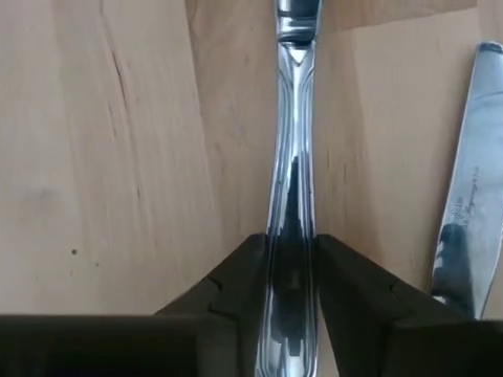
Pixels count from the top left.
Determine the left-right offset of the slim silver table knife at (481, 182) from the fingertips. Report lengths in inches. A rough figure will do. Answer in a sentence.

Relative to the jaws, the side-to-side position of the slim silver table knife at (481, 182) is 2 in right.

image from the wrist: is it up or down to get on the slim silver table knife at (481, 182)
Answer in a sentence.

In image space, the end effector points at the slim silver table knife at (481, 182) after moving up.

